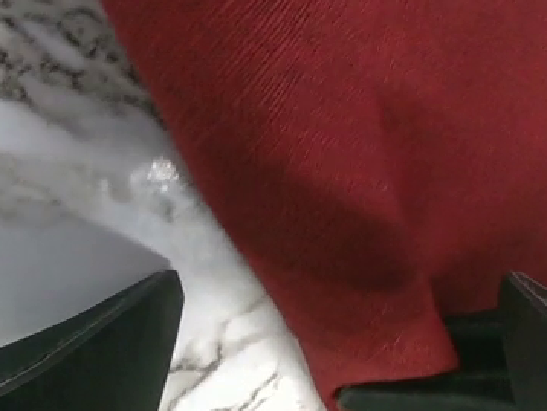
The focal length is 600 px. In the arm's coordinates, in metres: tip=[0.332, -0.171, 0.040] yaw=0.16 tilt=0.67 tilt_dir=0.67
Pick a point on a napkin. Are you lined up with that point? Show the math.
Napkin: pixel (373, 115)
Going straight down, the gripper lands at: (320, 270)
Gap right in the picture ≈ 0.023 m
Gap up in the picture ≈ 0.035 m
Picture right, in the arm's axes = (cos(yaw), sin(yaw)) = (cos(0.16), sin(0.16)) = (0.987, 0.159)
Picture up, in the arm's axes = (-sin(yaw), cos(yaw)) = (-0.159, 0.987)
Move = gap right * picture right + gap up * picture up = 0.023 * (0.987, 0.159) + 0.035 * (-0.159, 0.987) = (0.017, 0.038) m
Target = tip + move = (0.332, -0.171) + (0.017, 0.038) = (0.349, -0.133) m
Length of the move = sqrt(0.017^2 + 0.038^2) = 0.042 m
Lined up (within 0.02 m)? 0.042 >= 0.02, so no
